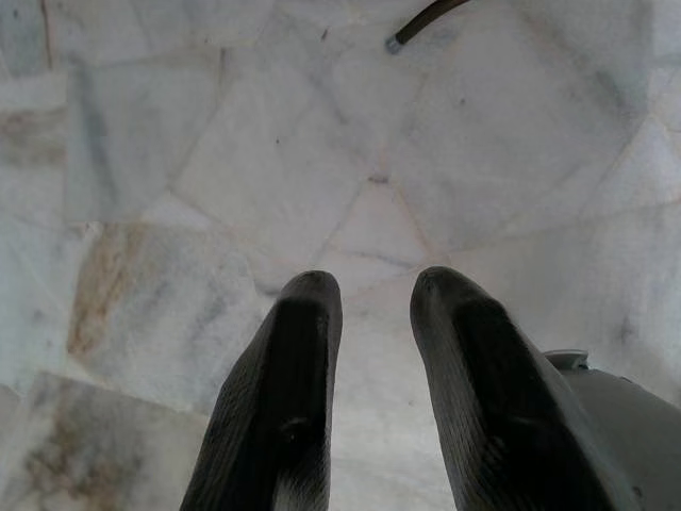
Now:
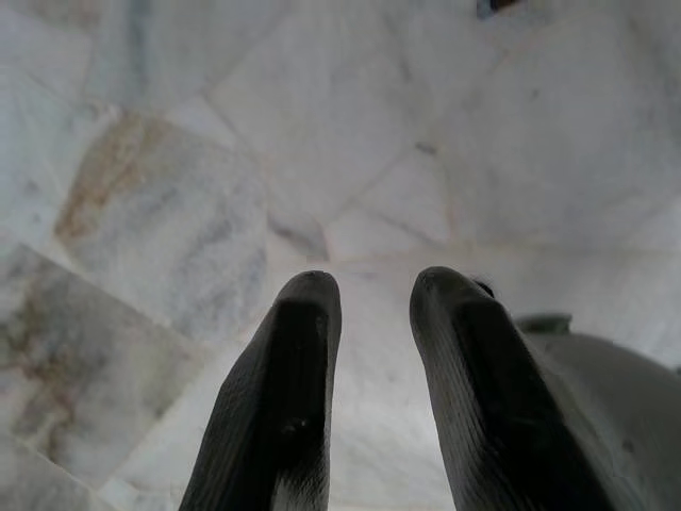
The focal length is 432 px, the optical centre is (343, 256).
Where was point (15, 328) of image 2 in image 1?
[51, 453]
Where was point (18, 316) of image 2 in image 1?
[52, 441]
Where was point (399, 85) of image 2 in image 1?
[339, 131]
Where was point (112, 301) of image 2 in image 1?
[134, 402]
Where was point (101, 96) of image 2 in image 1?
[81, 216]
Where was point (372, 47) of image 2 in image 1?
[306, 105]
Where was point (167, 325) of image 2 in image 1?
[189, 409]
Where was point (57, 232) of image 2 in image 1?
[70, 351]
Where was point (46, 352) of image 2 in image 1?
[85, 468]
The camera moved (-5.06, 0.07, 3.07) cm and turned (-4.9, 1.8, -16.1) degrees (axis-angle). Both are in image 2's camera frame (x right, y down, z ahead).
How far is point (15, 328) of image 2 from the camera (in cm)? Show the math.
In image 1: (51, 453)
Lens distortion: small
Without the rotation = (51, 453) rotated by (4.9, -1.8, 16.1) degrees = (1, 326)
Shift in x = 1 − 15 = -14 px
Pixels from centre = 1 − 343 = -342 px
Depth = (focal length × move right − pixels from centre × move ahead) / shift = (432 × (-5.06) − (-342) × 3.07) / (-14) = (-2185.92 − (-1049.94)) / (-14) = -1135.98 / (-14) = 81.1 cm
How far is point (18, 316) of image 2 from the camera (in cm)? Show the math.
In image 1: (52, 441)
Lens distortion: small
Without the rotation = (52, 441) rotated by (4.9, -1.8, 16.1) degrees = (4, 315)
Shift in x = 4 − 18 = -14 px
Pixels from centre = 4 − 343 = -339 px
Depth = (focal length × move right − pixels from centre × move ahead) / shift = (432 × (-5.06) − (-339) × 3.07) / (-14) = (-2185.92 − (-1040.73)) / (-14) = -1145.19 / (-14) = 81.8 cm
